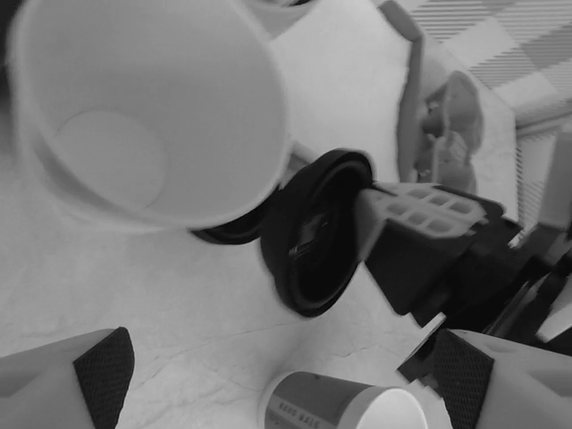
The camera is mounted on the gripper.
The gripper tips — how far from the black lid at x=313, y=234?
114 millimetres.
